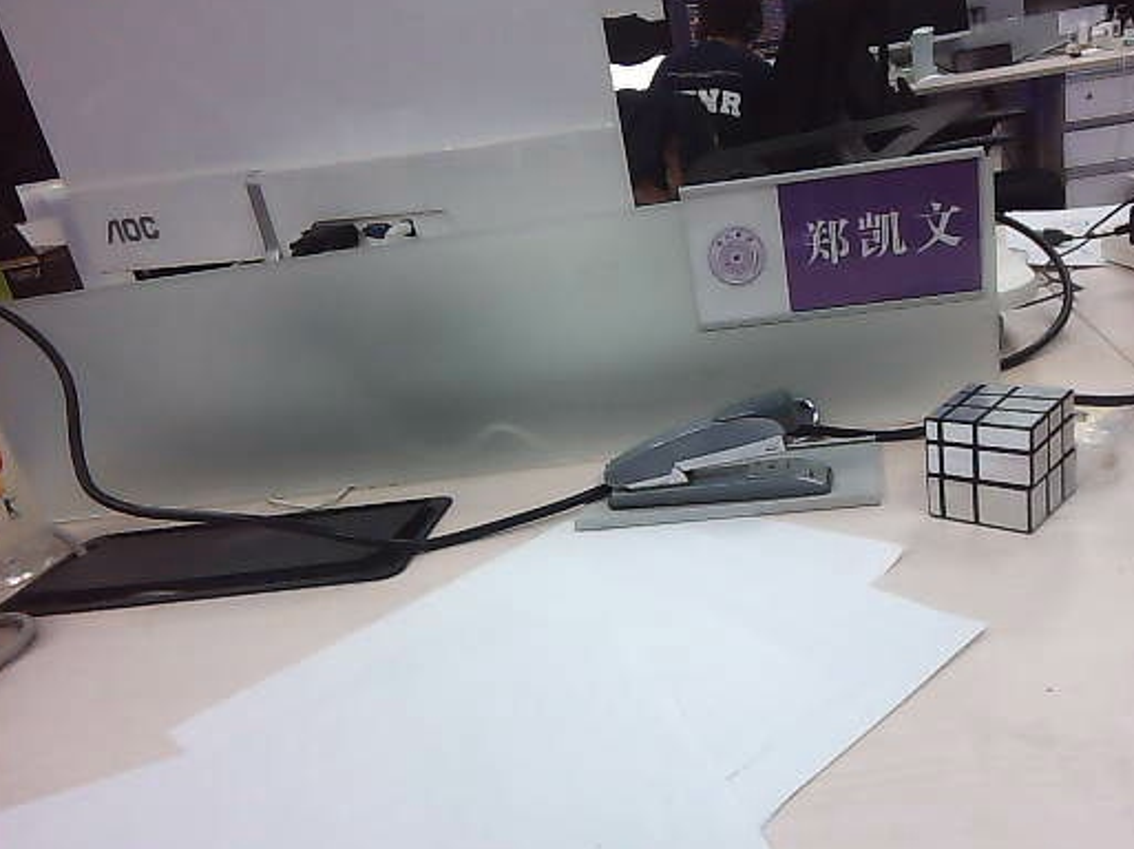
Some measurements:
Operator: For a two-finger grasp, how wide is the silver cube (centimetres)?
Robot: ~7.9 cm
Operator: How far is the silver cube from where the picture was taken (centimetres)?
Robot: ~50.5 cm
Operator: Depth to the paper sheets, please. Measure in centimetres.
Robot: ~40.0 cm
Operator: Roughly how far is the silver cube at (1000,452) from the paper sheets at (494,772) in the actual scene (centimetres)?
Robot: ~28.7 cm
